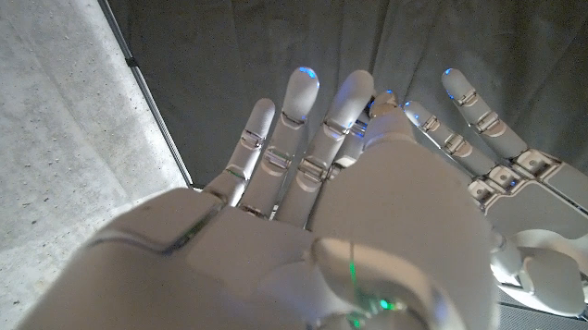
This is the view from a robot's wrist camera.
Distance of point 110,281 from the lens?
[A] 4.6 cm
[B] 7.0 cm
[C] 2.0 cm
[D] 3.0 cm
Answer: [A]
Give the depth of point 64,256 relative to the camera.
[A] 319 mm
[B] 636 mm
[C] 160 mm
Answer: [B]
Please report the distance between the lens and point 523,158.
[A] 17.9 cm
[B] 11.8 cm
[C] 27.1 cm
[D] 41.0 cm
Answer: [A]
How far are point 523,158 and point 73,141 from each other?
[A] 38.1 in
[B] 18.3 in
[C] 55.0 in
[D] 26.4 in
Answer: [A]
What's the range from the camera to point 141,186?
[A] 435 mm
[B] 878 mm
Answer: [B]
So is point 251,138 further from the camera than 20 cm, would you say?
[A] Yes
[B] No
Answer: [B]
